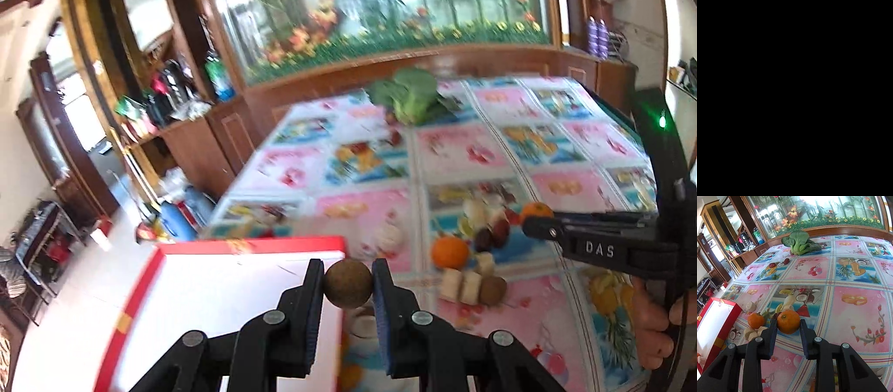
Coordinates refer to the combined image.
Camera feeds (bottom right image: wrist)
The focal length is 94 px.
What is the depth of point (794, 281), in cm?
24.1
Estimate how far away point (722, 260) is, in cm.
324.0
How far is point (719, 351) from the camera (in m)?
0.165
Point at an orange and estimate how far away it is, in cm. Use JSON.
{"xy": [788, 321], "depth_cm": 10.7}
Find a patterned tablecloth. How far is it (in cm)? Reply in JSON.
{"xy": [850, 316], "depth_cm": 12.8}
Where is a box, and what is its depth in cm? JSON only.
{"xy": [713, 331], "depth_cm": 22.1}
